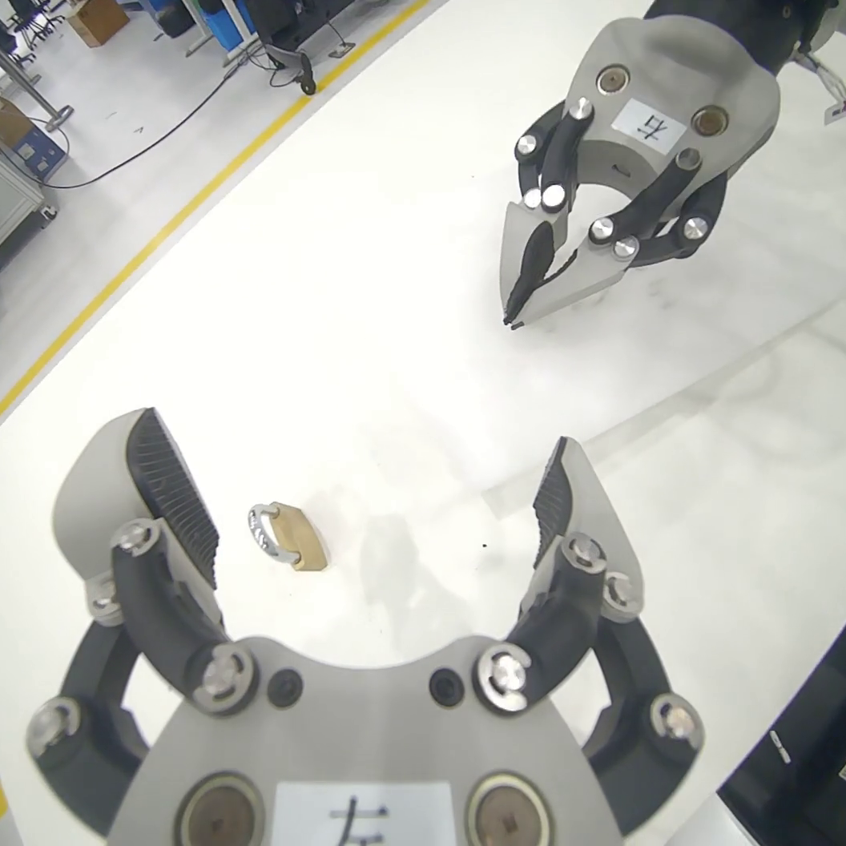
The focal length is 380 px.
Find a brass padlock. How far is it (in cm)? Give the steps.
Pixel: (296, 545)
Edge pixels: (269, 504), (302, 570)
Apparent size = √((302 - 269)² + (570 - 504)²) = 74 px
Physical size ≈ 4.3 cm
Distance = focal length · physical size / apparent size = 380 · 4.3 / 74 = 22.1 cm
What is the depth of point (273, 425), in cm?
29.8
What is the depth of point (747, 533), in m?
0.19
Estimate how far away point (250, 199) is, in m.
0.41
